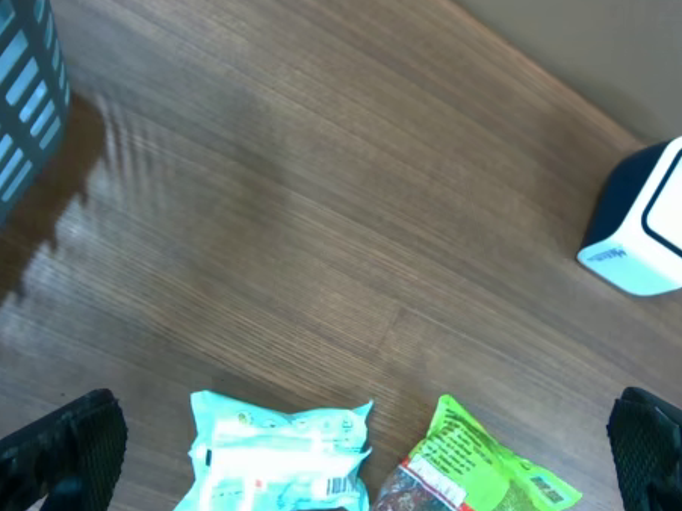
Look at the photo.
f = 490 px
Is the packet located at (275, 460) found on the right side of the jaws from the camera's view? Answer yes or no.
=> no
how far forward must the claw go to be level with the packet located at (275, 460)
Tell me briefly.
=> Looks like 148mm.
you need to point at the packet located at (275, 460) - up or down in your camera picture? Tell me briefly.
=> Camera frame says down.
